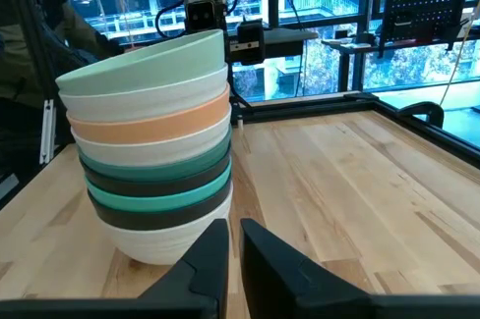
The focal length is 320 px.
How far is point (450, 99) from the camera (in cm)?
344.1
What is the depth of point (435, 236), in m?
0.34
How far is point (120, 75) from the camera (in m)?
0.22
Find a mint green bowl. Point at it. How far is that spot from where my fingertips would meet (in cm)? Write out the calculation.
Where the fingertips would meet: at (235, 232), depth ≈ 10.9 cm
Mint green bowl: at (181, 59), depth ≈ 22.3 cm
Forward = object depth − fingertip depth = 22.3 − 10.9 = 11.4 cm
Right of the fingertips ≈ -2.7 cm
Down from the fingertips ≈ -10.2 cm
Distance = √(forward² + right² + down²) = √(11.4² + (-2.7)² + (-10.2)²) = 15.5 cm
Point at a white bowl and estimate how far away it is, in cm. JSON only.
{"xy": [137, 104], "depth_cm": 22.7}
